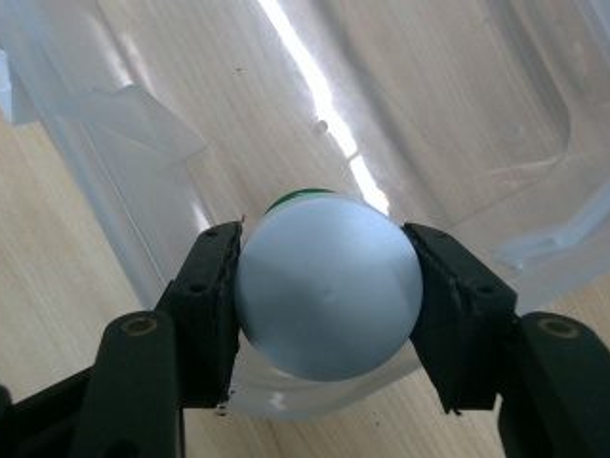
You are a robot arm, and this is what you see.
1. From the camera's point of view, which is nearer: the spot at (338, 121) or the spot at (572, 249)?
the spot at (572, 249)
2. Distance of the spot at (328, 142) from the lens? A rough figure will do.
20 cm
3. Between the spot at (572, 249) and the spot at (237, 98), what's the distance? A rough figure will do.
15 cm
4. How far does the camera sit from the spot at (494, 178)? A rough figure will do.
20 cm
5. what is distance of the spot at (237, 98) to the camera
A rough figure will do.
20 cm
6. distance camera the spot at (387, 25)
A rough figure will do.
20 cm
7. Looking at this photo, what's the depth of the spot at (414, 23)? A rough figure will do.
20 cm
